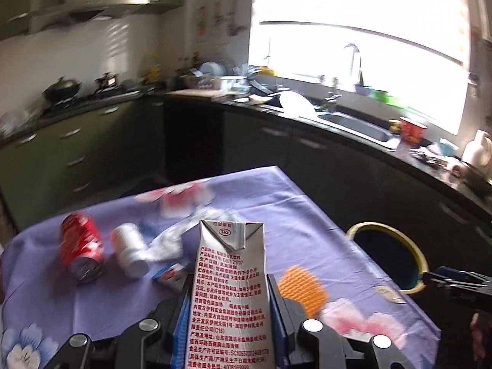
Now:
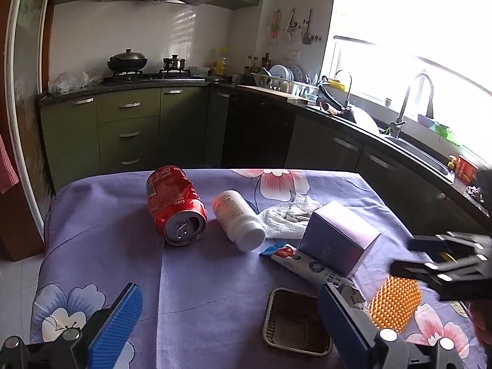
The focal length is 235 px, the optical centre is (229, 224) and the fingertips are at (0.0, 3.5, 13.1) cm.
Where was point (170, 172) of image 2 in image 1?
[73, 220]
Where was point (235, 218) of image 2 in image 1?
[121, 252]
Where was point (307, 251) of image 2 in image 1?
[189, 269]
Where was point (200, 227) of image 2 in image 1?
[99, 265]
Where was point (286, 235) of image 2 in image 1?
[175, 255]
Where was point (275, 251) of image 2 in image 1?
[162, 274]
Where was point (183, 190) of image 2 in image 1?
[79, 236]
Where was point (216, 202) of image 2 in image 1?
[111, 238]
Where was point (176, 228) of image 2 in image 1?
[79, 270]
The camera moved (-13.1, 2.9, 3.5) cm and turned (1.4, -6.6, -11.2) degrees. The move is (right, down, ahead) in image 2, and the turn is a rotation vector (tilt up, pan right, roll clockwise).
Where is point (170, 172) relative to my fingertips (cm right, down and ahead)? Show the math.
Same point in image 1: (73, 220)
Lens distortion: too large to triangulate
Depth ≈ 31.9 cm
Right of the camera ≈ -8.2 cm
Down from the camera ≈ -7.3 cm
From the fingertips = (right, down, depth) − fingertips = (-8.2, -7.3, 31.9) − (0.0, 3.5, 13.1) = (-8.2, -10.8, 18.8) cm
Is that point where the fingertips would close? no
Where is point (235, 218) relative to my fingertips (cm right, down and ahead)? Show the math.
Same point in image 1: (121, 252)
Lens distortion: too large to triangulate
Depth ≈ 29.1 cm
Right of the camera = (x − centre x) × depth / focal length = (235 − 229) × 29.1 / 235 = 0.7 cm
Down from the camera = (y − centre y) × depth / focal length = (218 − 224) × 29.1 / 235 = -0.7 cm
From the fingertips = (right, down, depth) − fingertips = (0.7, -0.7, 29.1) − (0.0, 3.5, 13.1) = (0.7, -4.2, 16.0) cm
Is that point where the fingertips would close? no
